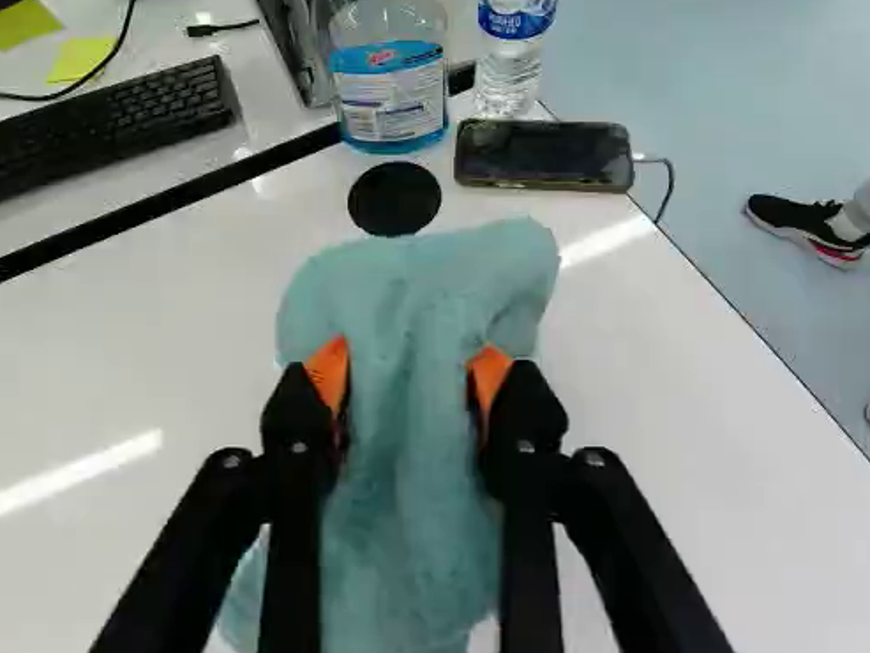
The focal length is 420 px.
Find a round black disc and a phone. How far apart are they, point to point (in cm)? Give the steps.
Round black disc: at (396, 198), depth ≈ 40.6 cm
Phone: at (505, 154), depth ≈ 40.4 cm
Offset across the image ≈ 11.3 cm
Depth offset = 40.6 - 40.4 = 0.2 cm
Distance = √(offset across the image² + depth offset²) = √(11.3² + 0.2²) = 11.3 cm
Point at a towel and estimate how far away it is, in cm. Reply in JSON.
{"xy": [486, 299], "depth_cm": 14.3}
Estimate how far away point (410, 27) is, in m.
0.325
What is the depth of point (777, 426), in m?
0.284
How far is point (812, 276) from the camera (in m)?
1.118
